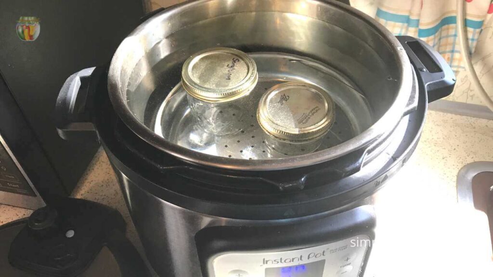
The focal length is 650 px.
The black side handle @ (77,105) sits 57.4 cm from the camera.
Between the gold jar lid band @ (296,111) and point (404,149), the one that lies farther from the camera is the gold jar lid band @ (296,111).
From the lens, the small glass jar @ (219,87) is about 61.4 cm away.
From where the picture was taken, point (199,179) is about 50.4 cm away.
